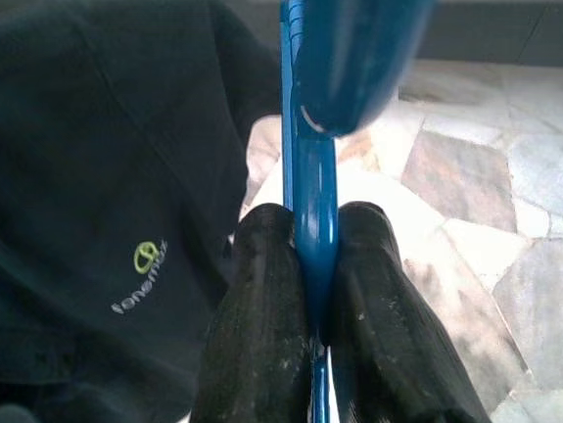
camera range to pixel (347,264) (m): 0.073
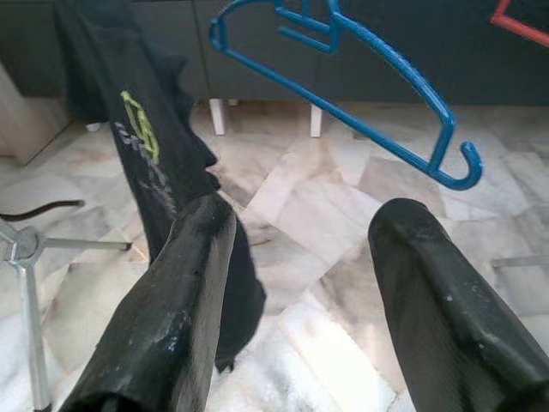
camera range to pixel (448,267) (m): 0.070
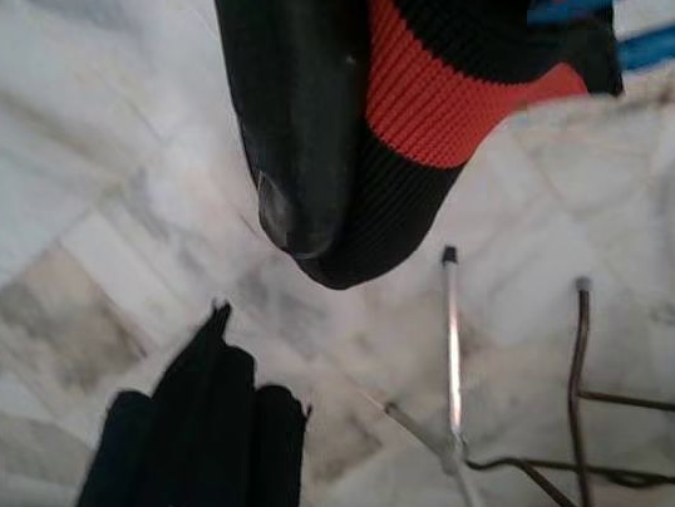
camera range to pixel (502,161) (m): 0.878
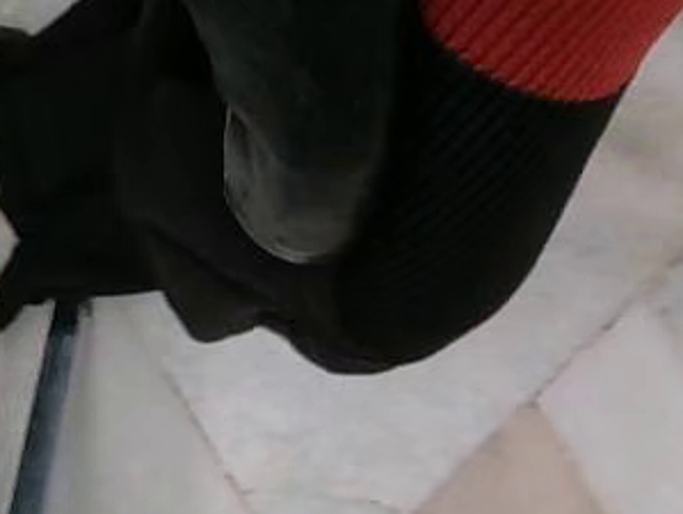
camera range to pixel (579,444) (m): 0.659
